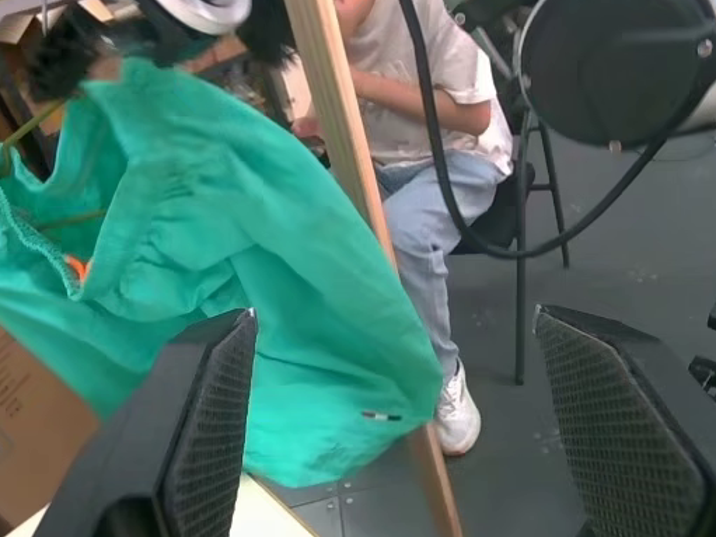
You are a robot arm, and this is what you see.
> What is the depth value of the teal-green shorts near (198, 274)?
0.367 m
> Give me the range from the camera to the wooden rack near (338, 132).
0.472 m
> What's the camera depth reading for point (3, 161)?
0.347 m
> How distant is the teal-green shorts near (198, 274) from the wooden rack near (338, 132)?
0.183 m
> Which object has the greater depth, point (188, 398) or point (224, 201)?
point (224, 201)
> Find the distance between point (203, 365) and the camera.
0.076 m
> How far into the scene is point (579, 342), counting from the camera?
0.089 m
